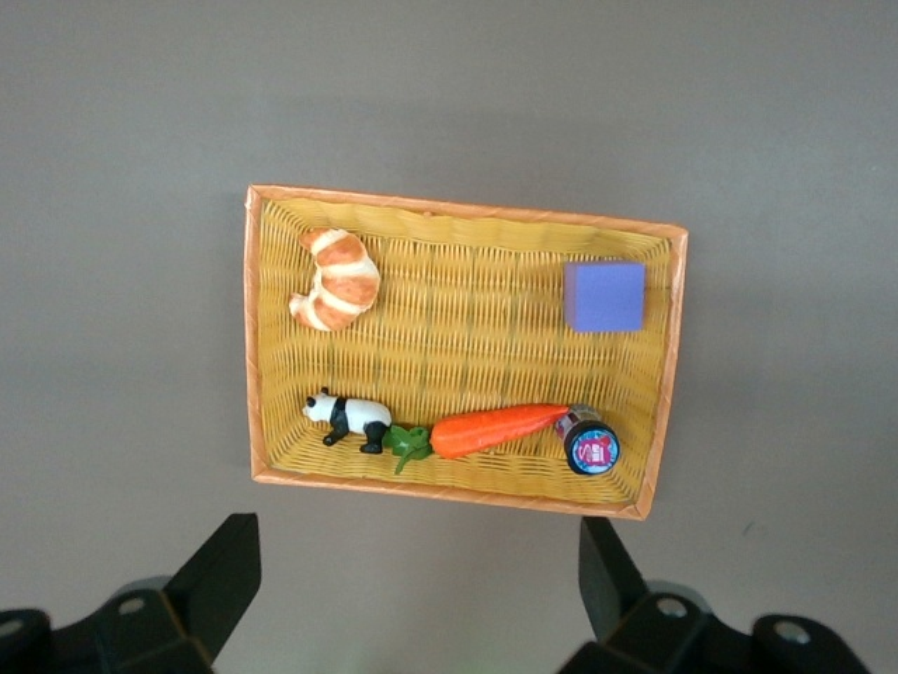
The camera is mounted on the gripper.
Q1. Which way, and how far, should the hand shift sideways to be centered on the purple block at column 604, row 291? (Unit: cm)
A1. Right 14.4cm.

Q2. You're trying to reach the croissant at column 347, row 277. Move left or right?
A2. Left.

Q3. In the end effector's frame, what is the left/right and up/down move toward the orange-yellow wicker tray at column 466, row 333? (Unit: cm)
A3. Right 2.3cm and up 3.7cm.

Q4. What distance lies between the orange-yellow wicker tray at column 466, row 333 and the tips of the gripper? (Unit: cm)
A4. Roughly 40.2cm.

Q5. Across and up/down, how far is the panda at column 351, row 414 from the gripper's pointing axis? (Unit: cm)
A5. Left 9.3cm and down 4.3cm.

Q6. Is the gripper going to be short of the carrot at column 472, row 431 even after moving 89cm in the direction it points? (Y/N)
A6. N.

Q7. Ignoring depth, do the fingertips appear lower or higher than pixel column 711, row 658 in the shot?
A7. Higher.

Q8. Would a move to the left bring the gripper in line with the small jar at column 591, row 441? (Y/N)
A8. N.

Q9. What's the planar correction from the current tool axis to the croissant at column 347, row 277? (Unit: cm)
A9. Left 8.8cm and up 9.3cm.

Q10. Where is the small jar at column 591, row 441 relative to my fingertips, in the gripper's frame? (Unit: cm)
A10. Right 13.4cm, down 5.5cm and forward 32.3cm.

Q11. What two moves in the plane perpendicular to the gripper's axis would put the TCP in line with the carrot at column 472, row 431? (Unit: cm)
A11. Right 2.8cm and down 6.1cm.

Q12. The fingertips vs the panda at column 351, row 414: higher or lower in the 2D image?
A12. Lower.

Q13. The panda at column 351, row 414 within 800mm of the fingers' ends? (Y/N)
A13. Y.

